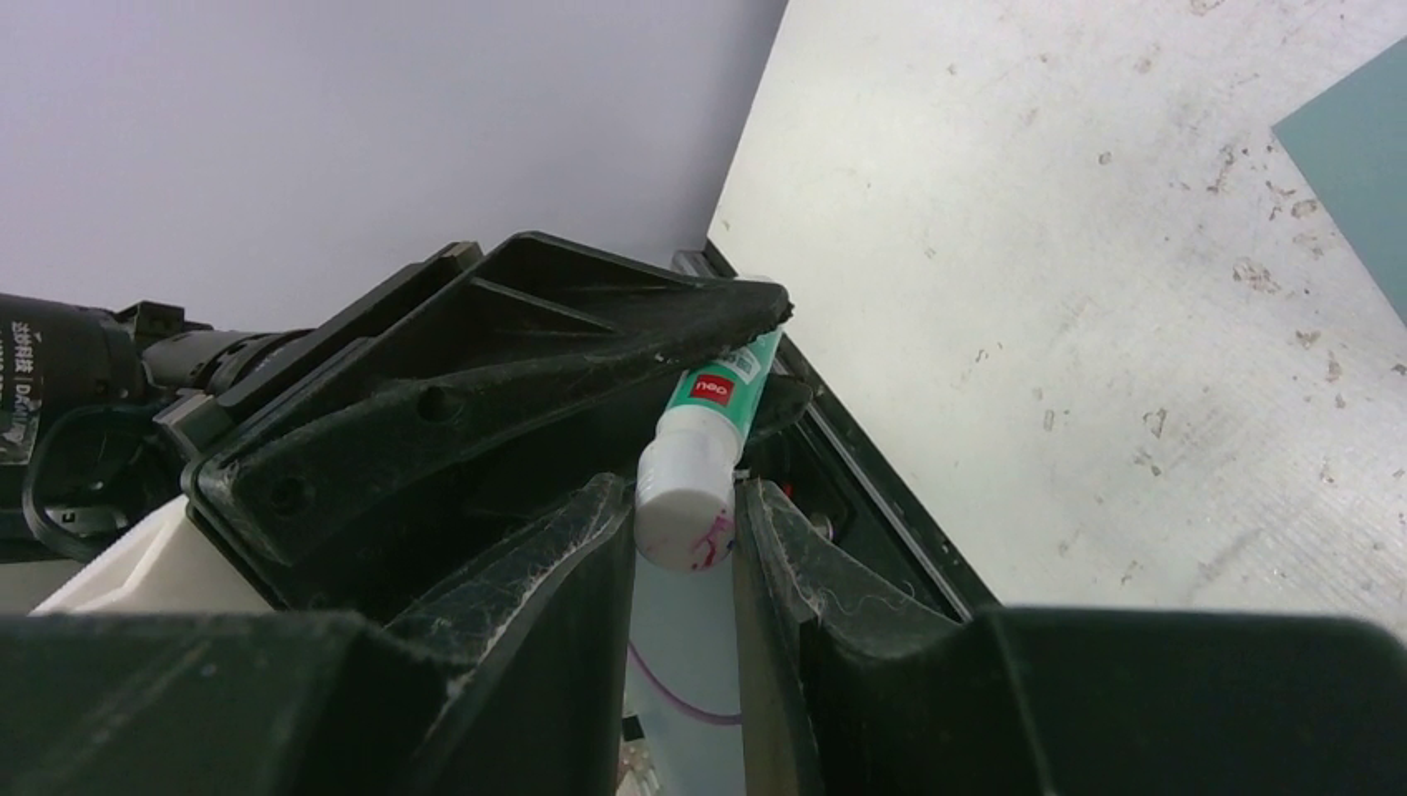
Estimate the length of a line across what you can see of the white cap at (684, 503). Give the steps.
Actual span ≈ 2.8 cm
Endpoints: (683, 571), (686, 428)
Apparent span = √((686 − 683)² + (571 − 428)²) = 143 px
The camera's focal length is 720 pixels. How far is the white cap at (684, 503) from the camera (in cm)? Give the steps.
Distance from the camera = focal length × actual span / apparent span = 720 × 2.8 / 143 = 14.1 cm
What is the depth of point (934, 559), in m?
0.488
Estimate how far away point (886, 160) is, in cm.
52.8
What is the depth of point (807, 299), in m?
0.612
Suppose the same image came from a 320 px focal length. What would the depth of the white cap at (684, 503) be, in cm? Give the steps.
Distance from the camera = focal length × actual span / apparent span = 320 × 2.8 / 143 = 6.3 cm
